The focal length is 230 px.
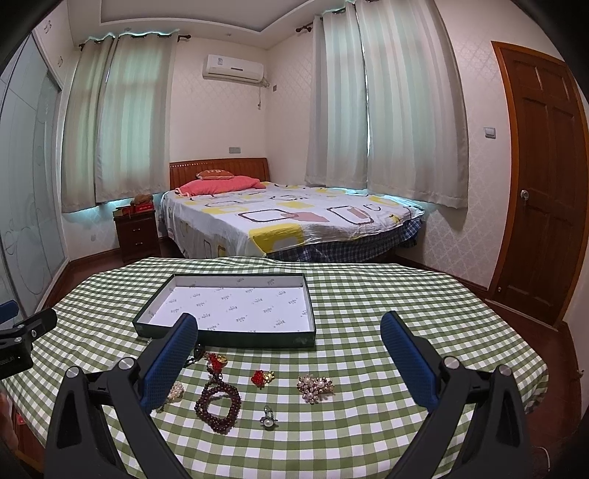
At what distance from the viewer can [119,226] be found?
1773 mm

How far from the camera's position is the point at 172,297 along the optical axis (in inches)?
18.79

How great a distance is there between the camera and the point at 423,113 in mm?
1209

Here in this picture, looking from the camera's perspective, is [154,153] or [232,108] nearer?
[154,153]

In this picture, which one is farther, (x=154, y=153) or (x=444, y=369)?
(x=154, y=153)

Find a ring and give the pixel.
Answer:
(267, 417)

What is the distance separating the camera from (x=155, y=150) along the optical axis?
6.563 ft

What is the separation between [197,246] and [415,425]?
49.84 inches

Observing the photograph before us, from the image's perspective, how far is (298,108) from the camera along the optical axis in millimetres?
2314

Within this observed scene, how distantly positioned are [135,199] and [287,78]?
2.366 meters

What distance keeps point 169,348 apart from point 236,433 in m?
0.209

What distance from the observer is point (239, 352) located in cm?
33.4

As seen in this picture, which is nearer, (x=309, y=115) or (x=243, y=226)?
(x=243, y=226)

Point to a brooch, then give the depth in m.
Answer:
(313, 387), 0.255 m

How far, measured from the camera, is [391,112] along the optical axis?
142.6 centimetres

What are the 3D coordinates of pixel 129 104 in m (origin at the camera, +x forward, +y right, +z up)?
(1.607, -1.720, 1.623)

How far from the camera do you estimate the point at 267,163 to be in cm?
301.4

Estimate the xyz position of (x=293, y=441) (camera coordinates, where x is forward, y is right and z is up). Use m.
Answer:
(0.189, 0.007, -0.213)

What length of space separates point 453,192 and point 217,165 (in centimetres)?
254.3
